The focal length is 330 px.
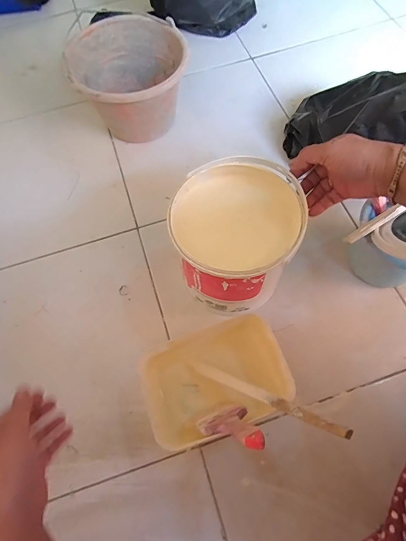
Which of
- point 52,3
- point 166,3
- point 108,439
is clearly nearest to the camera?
point 108,439

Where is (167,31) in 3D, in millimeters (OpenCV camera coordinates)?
(-71, -471, 645)

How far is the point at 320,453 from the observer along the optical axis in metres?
0.47

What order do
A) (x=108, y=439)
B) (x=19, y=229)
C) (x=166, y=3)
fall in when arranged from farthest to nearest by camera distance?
(x=166, y=3) → (x=19, y=229) → (x=108, y=439)

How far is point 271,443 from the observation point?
18.60 inches

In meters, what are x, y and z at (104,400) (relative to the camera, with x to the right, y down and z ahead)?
(-0.157, 0.206, 0.518)

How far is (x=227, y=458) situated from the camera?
0.47 metres

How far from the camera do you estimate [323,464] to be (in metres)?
0.46

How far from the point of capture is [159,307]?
1.902ft

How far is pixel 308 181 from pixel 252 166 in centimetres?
8.2

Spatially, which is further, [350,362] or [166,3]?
[166,3]

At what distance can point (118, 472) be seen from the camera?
47.3 centimetres

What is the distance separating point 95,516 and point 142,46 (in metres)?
0.85

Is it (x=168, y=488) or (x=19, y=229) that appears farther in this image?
(x=19, y=229)

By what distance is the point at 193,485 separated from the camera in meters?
0.46

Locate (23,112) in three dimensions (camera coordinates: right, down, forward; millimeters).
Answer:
(-443, -391, 805)

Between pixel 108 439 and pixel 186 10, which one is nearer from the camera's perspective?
pixel 108 439

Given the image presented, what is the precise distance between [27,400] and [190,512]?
0.28 meters

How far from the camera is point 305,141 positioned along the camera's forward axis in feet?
2.08

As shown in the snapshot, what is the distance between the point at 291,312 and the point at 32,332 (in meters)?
0.45

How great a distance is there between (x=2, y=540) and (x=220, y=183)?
43.3 centimetres

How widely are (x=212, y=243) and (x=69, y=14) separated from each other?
0.94 meters

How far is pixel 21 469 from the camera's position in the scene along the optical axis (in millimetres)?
289
